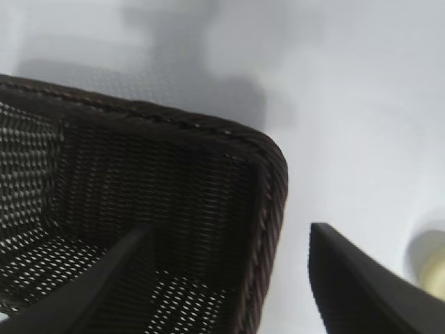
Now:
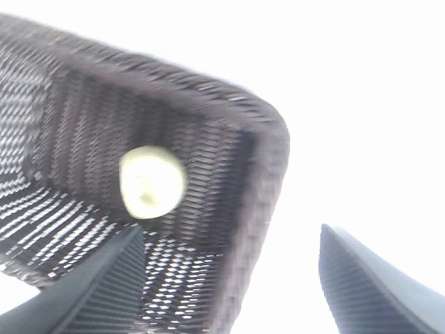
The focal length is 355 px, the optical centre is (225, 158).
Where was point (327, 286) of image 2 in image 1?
on the gripper
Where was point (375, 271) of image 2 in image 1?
on the gripper
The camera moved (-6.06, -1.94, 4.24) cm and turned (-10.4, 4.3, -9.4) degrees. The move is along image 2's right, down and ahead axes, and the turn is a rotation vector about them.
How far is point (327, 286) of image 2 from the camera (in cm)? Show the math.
Same point in image 1: it moves with the camera, so can't triangulate
Depth ~ 11.4 cm
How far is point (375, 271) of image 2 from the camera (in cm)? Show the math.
Same point in image 1: it moves with the camera, so can't triangulate
Depth ~ 8.7 cm
